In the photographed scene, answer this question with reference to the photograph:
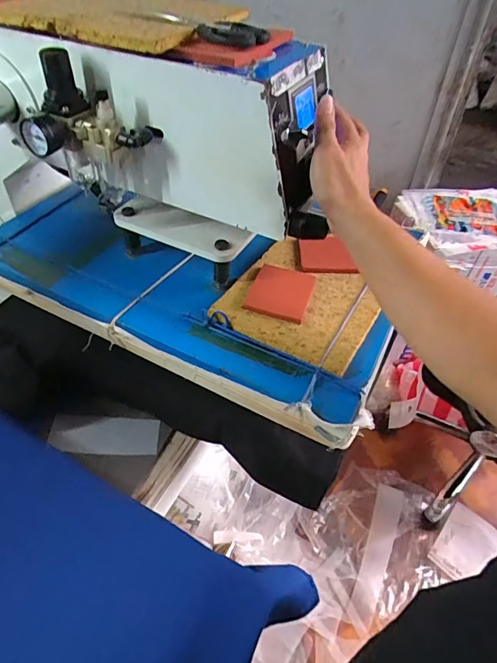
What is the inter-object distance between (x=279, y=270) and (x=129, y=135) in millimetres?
260

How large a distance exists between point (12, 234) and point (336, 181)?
49.5 cm

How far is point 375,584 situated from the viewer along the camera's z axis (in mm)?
1272

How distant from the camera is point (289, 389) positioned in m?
0.476

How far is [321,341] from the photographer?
1.680ft

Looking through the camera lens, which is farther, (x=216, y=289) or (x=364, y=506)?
(x=364, y=506)

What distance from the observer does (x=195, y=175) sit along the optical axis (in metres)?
0.487

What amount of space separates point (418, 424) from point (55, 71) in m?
1.511

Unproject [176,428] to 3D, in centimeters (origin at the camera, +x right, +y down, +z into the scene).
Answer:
(-10.8, 14.4, 64.5)

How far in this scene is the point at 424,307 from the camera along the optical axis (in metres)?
0.411

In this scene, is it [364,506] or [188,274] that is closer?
[188,274]

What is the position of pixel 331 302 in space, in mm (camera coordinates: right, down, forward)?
(109, -38, 567)

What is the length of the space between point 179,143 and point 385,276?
0.864ft

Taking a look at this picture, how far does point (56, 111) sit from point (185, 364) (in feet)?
1.030

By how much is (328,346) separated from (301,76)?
0.953ft

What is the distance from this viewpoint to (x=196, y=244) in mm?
543

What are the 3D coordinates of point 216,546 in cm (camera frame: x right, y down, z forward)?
(-7.2, 48.6, 98.3)

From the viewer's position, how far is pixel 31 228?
0.648 metres

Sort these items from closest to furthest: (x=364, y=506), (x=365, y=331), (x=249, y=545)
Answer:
(x=365, y=331), (x=249, y=545), (x=364, y=506)

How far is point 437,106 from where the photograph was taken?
4.204 feet

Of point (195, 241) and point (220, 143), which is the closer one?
point (220, 143)

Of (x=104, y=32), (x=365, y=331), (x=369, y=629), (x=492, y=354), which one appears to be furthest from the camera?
(x=369, y=629)

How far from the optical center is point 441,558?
1.305 metres
